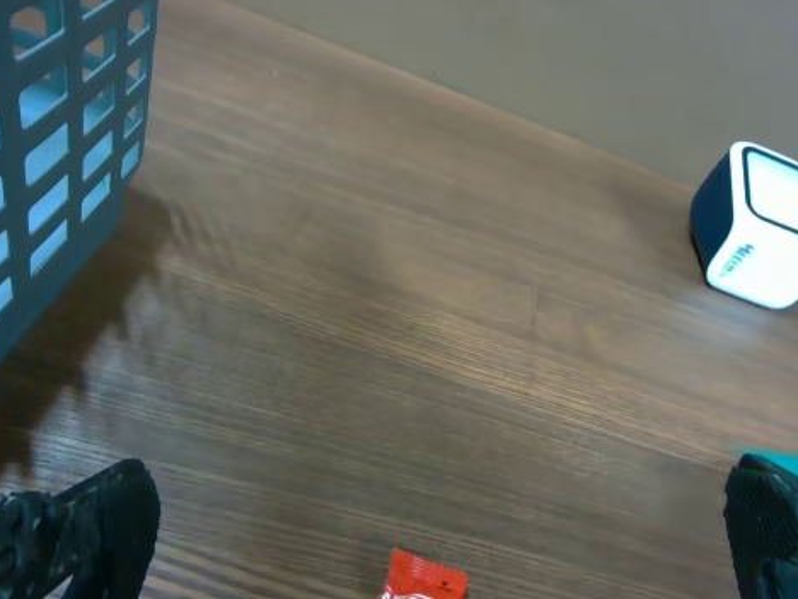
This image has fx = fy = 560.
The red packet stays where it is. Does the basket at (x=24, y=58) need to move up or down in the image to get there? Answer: down
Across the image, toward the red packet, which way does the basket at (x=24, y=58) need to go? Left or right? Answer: right
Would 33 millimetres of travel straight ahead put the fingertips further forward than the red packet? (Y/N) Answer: N
